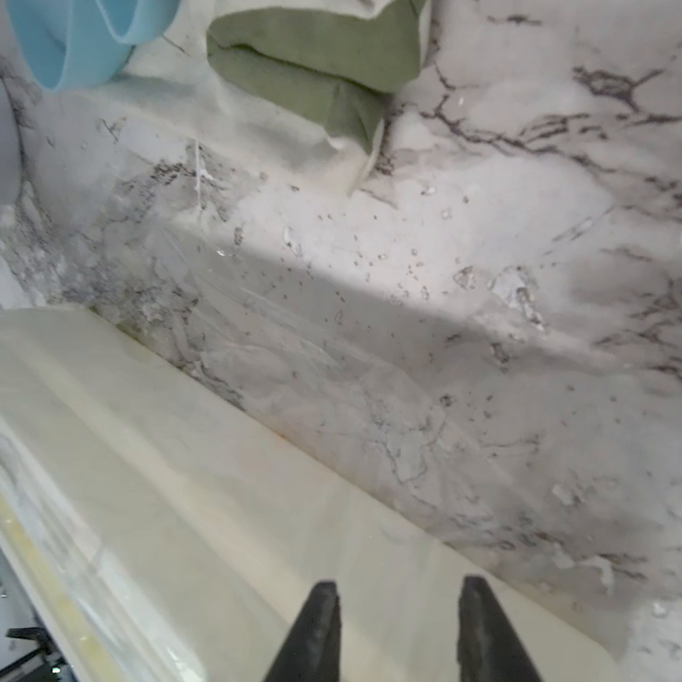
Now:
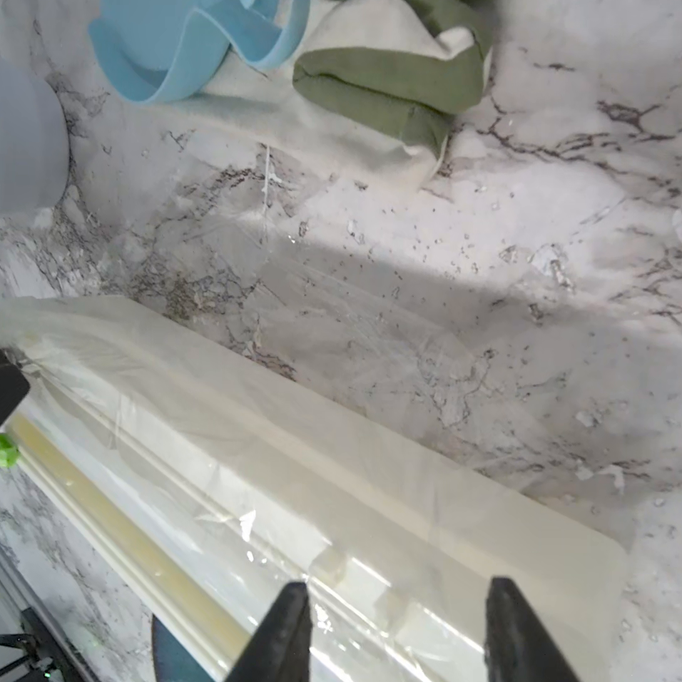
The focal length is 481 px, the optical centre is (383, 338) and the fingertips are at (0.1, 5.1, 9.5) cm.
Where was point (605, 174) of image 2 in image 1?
[585, 172]
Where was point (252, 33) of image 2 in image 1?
out of view
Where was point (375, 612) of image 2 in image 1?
out of view
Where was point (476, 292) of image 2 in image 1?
[428, 322]
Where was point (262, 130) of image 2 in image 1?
[178, 118]
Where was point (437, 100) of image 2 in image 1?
[364, 75]
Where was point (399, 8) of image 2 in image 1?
out of view
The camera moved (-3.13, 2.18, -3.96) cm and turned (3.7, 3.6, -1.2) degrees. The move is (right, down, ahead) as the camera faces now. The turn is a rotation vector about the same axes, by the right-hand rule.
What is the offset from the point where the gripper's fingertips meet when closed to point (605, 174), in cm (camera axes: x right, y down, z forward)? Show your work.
In image 1: (585, 172)
Lens distortion: small
Corrected for the turn = (585, 172) rotated by (-3.7, -3.6, 1.2) degrees = (550, 213)
Shift in x = 550 − 605 = -55 px
Pixels from centre = 550 − 383 = 167 px
Depth = (focal length × move right − pixels from centre × move ahead) ÷ shift = (481 × (-3.13) − 167 × (-3.96)) ÷ (-55) = (-1505.53 − (-661.32)) ÷ (-55) = -844.21 ÷ (-55) = 15.3 cm
Right of the camera ≈ 7.1 cm
Down from the camera ≈ -4.9 cm
From the fingertips = (right, down, depth) − fingertips = (7.1, -4.9, 15.3) − (0.1, 5.1, 9.5) = (7.0, -10.0, 5.8) cm
Between the fingers? no
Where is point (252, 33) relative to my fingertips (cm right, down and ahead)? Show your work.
In image 1: out of view, so can't triangulate
Depth by eye ≈ 17.8 cm
Right of the camera ≈ -4.9 cm
Down from the camera ≈ -10.6 cm
From the fingertips = (right, down, depth) − fingertips = (-4.9, -10.6, 17.8) − (0.1, 5.1, 9.5) = (-5.0, -15.7, 8.3) cm
Between the fingers? no
